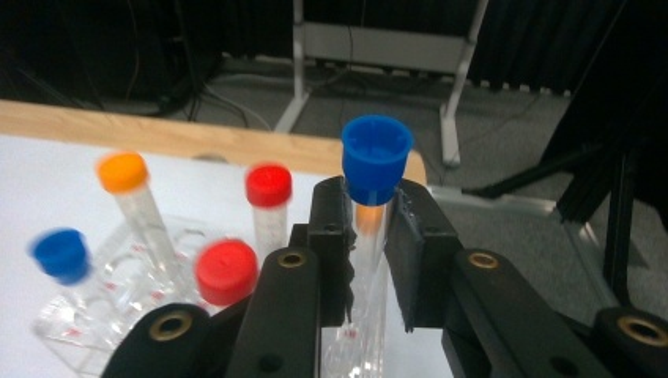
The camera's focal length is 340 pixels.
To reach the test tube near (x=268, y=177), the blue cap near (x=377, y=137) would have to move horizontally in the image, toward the left.
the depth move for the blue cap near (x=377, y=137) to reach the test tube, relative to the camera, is farther
